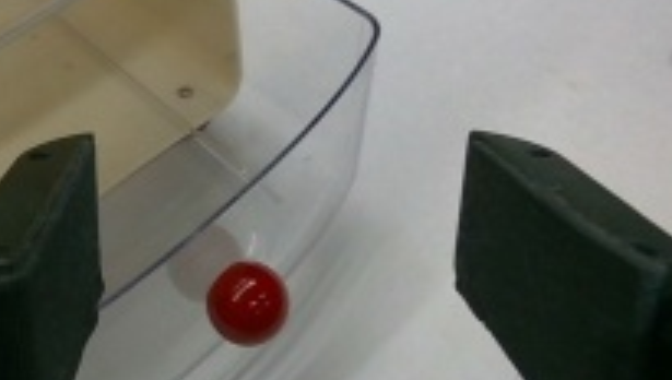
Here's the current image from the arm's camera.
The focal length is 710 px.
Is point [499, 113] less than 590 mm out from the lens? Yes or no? Yes.
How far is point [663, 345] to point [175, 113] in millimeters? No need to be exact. 177
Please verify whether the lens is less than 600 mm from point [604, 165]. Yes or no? Yes.
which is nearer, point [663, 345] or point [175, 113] point [663, 345]
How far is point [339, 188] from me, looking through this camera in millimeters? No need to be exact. 230
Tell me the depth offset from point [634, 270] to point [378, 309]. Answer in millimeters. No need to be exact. 138
